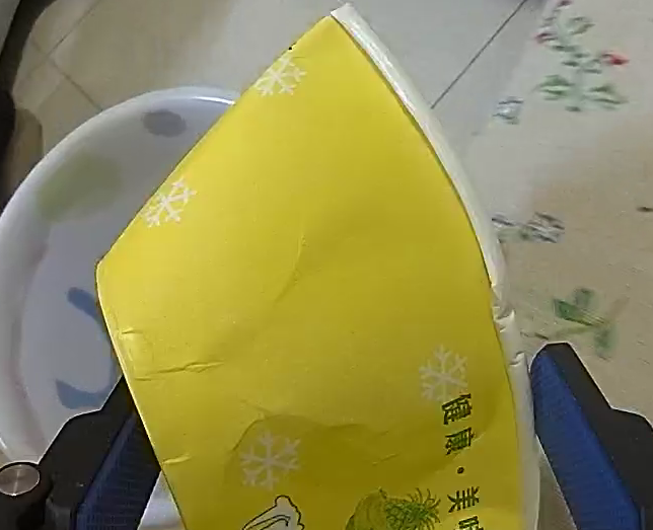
Q: Which is the closer of the two, point (257, 484) or point (25, 76)?
A: Point (257, 484).
Q: please estimate depth for point (484, 323)
A: Approximately 0.109 m.
Q: Tell me which of point (103, 442) and point (449, 482) is more distant from the lens.
A: Point (449, 482) is further.
